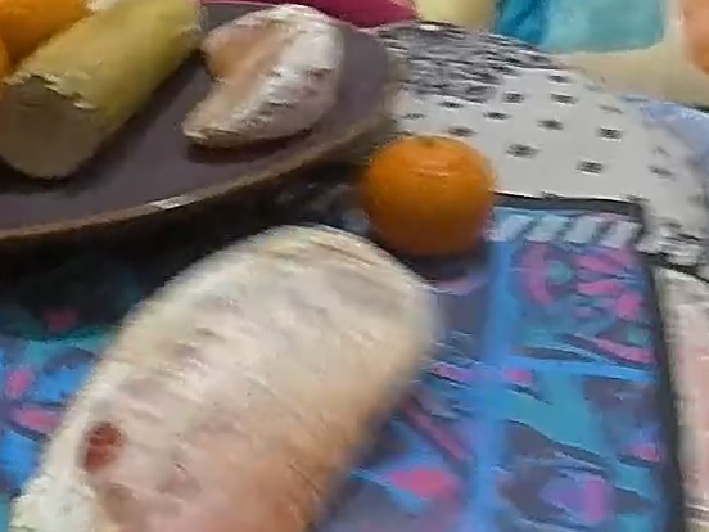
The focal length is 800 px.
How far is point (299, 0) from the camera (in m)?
0.429
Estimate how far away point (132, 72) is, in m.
0.234
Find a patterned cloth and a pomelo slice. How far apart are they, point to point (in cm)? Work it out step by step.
Patterned cloth: pixel (545, 425), depth ~ 15.1 cm
Pomelo slice: pixel (217, 477), depth ~ 12.8 cm
Difference across the image ~ 6.4 cm
Depth difference = 15.1 - 12.8 = 2.3 cm
Distance = sqrt(difference across the image**2 + depth difference**2) = sqrt(6.4**2 + 2.3**2) = 6.8 cm
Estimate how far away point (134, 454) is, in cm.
12.8
